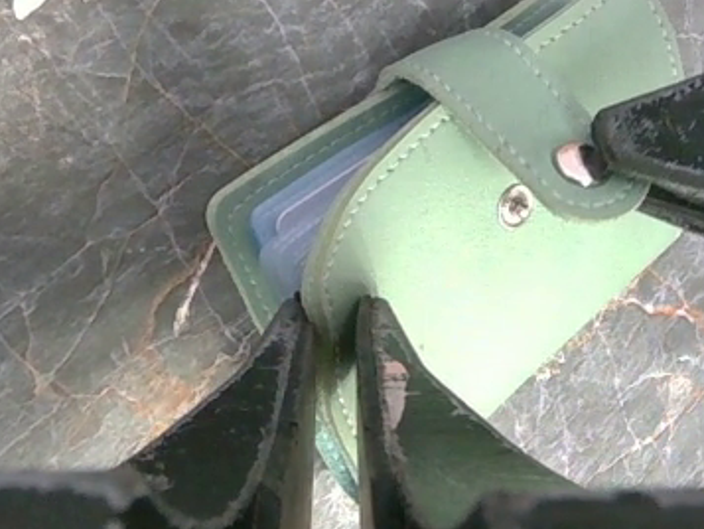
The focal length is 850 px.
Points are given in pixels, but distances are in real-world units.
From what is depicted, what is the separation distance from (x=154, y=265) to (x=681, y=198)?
0.293 ft

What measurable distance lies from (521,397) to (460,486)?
153mm

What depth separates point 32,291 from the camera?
13.6 centimetres

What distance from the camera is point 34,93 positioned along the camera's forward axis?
0.419 feet

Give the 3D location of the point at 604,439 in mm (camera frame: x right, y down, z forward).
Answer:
(74, 51, 253)

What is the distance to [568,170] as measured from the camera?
147 mm

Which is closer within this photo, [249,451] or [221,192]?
[249,451]

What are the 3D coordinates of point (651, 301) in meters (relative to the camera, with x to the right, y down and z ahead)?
(0.087, 0.010, 0.250)

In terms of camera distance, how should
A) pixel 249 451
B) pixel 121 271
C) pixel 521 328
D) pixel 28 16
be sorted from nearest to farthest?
1. pixel 249 451
2. pixel 28 16
3. pixel 121 271
4. pixel 521 328

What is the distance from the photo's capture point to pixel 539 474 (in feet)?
0.256

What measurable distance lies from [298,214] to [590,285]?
7.7cm

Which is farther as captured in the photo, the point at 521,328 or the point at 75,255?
the point at 521,328

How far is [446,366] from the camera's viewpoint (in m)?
0.171

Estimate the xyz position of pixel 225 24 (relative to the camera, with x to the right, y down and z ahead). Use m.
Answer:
(-0.022, -0.041, 0.144)

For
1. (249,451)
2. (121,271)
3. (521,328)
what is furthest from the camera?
(521,328)

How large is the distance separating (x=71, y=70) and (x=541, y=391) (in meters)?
0.149

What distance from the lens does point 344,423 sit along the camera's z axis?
154 millimetres

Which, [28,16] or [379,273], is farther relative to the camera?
[379,273]

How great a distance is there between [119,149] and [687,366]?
0.668ft

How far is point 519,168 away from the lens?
0.146 m

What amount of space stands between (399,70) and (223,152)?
1.40 inches

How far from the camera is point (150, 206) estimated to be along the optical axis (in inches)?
5.69

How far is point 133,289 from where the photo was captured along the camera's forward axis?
0.147m
